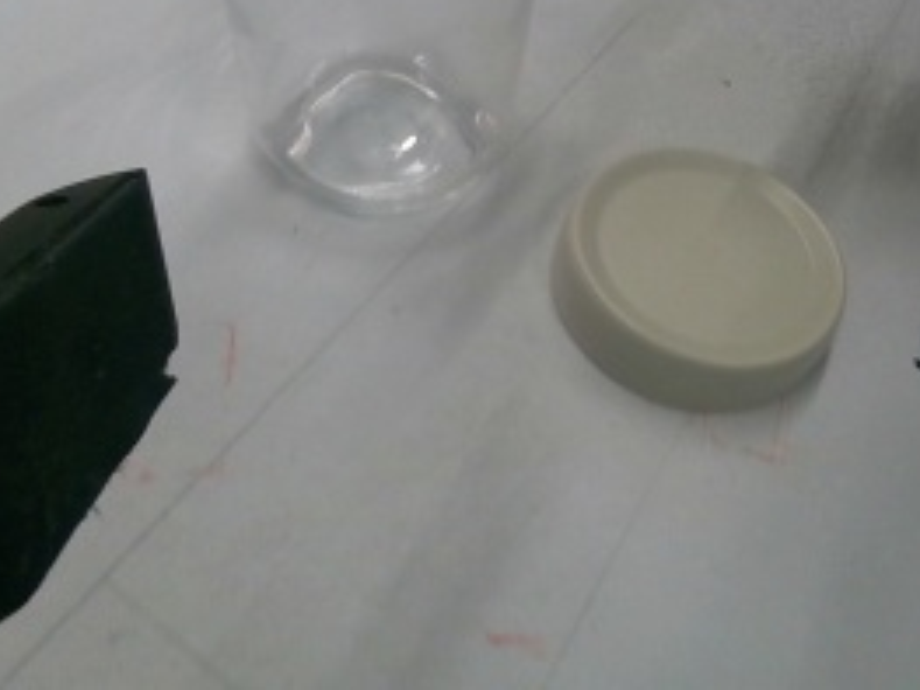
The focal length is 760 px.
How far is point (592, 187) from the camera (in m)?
0.228
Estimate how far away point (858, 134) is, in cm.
29.0
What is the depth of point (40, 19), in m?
0.277
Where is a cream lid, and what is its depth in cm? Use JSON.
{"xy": [697, 274], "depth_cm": 21.5}
